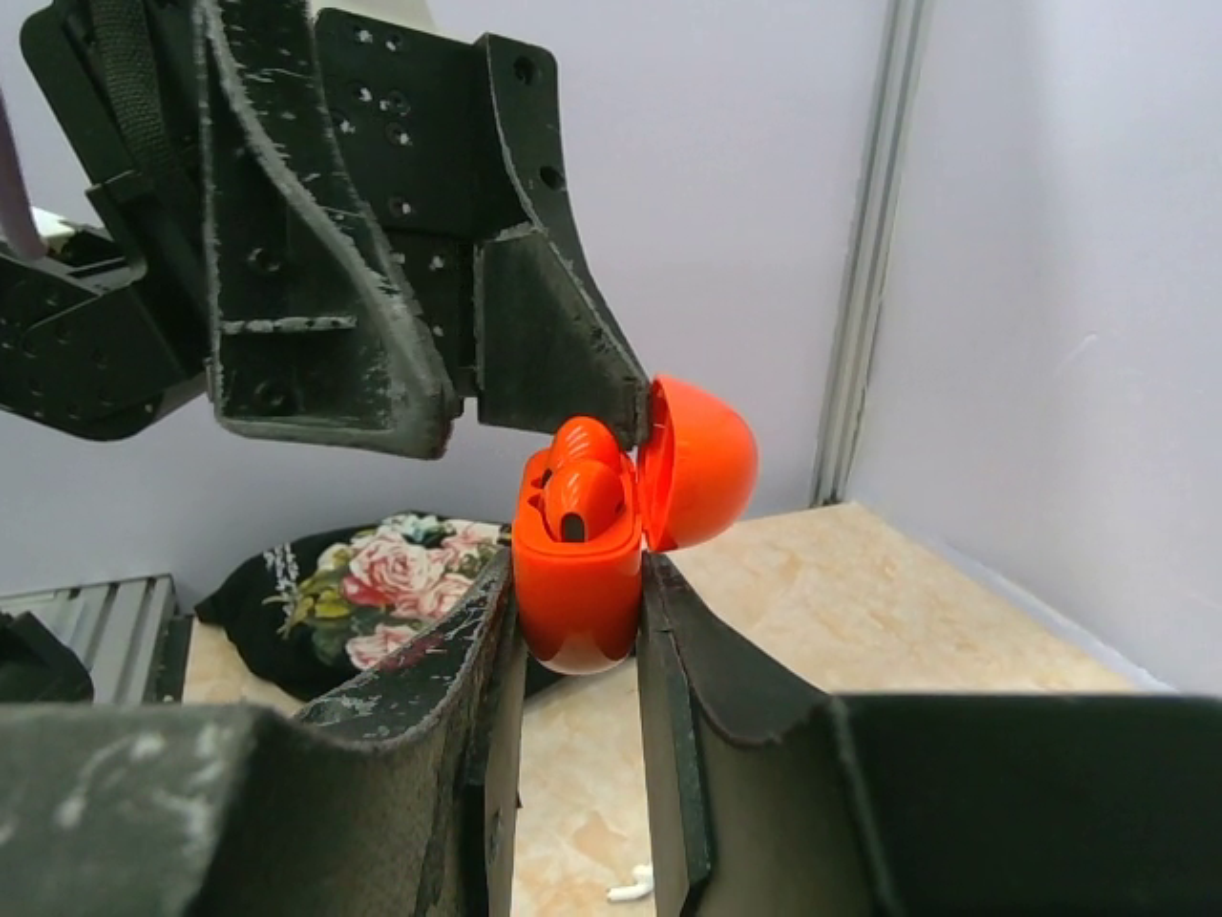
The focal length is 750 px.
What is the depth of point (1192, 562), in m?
0.571
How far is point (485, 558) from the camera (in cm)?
63.5
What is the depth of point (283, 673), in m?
0.552
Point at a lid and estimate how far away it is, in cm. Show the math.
Position in the image: (697, 463)
Opposite edges: (697, 388), (697, 543)
Size in pixels = 543 − 388 = 155 px
Physical size ≈ 2.5 cm
Depth = focal length × physical size / size in pixels = 750 × 2.5 / 155 = 12.1 cm
